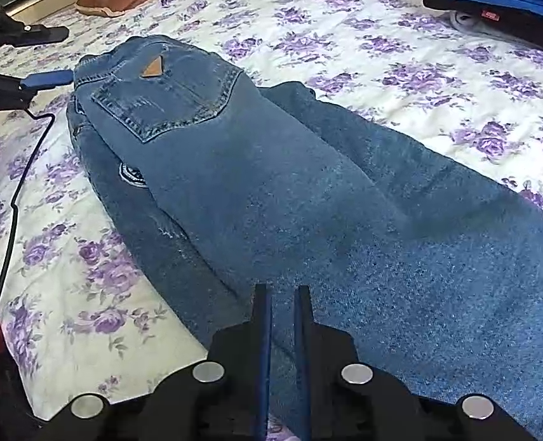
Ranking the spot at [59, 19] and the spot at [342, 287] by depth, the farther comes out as the spot at [59, 19].
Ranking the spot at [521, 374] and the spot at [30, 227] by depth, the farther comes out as the spot at [30, 227].
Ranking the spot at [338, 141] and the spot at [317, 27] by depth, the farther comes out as the spot at [317, 27].
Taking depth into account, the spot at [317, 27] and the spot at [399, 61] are 145 mm apart.
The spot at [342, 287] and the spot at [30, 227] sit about 254 mm from each other.
